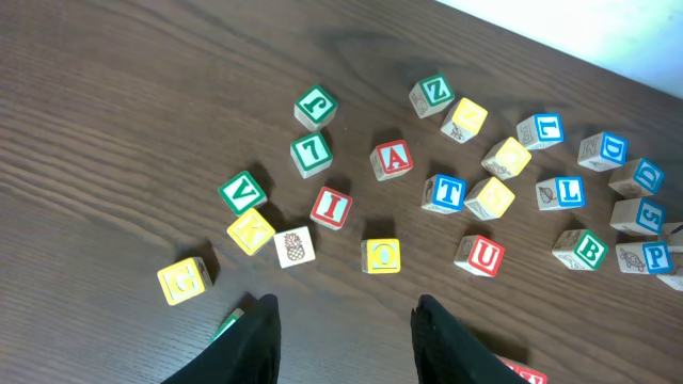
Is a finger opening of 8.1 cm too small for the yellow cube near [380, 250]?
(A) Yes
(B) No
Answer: B
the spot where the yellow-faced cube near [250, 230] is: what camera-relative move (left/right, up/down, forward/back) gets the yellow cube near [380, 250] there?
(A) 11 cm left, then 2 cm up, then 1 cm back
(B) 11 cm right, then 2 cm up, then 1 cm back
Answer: A
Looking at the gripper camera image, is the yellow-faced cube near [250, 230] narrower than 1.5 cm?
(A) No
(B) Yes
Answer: A
